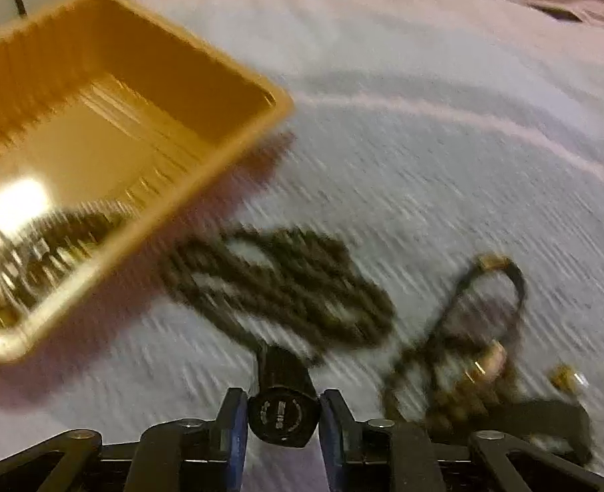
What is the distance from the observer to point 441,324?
0.742 feet

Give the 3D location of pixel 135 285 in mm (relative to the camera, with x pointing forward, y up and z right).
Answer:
(271, -21, -94)

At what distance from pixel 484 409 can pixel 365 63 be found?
0.369m

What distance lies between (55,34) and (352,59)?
0.924 ft

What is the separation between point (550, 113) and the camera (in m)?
0.378

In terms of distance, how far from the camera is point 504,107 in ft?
1.211

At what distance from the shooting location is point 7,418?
19.1 cm

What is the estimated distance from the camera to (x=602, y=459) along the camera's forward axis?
6.62 inches

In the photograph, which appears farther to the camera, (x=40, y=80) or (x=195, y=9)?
(x=195, y=9)

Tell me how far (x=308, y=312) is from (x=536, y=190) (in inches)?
6.58

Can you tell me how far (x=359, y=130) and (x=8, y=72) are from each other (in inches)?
10.47

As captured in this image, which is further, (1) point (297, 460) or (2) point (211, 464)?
(1) point (297, 460)

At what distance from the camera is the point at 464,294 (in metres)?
0.238

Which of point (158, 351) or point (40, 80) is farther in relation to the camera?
point (40, 80)

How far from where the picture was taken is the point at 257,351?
231 millimetres

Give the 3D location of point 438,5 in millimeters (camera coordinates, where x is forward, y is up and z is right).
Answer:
(668, 362, 206)

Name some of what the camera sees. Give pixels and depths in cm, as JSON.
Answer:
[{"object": "black cylinder", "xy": [280, 408], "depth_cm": 12.2}, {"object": "black-strap watch", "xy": [472, 354], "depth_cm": 21.6}]

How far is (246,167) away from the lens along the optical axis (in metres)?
0.346
